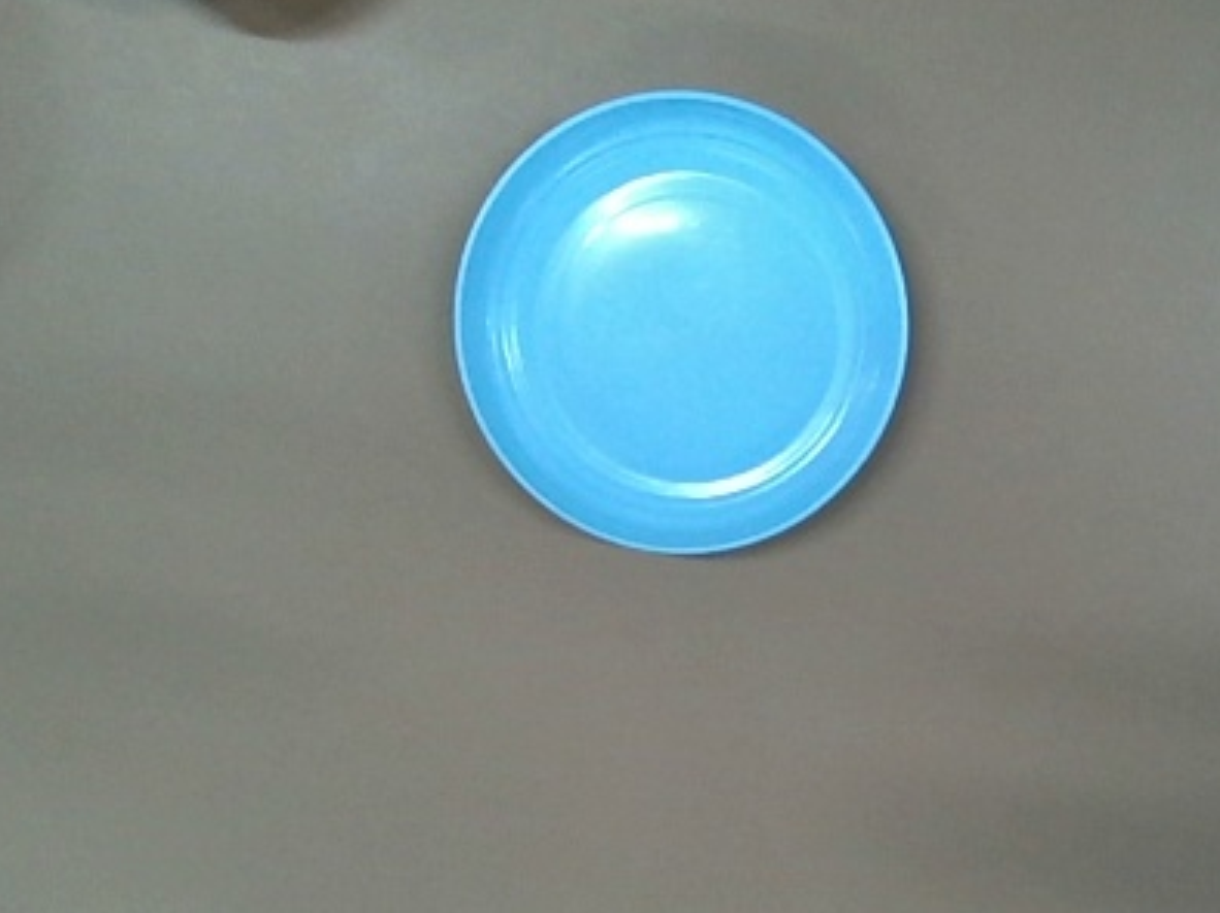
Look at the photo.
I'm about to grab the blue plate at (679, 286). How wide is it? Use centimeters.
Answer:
19.9 cm
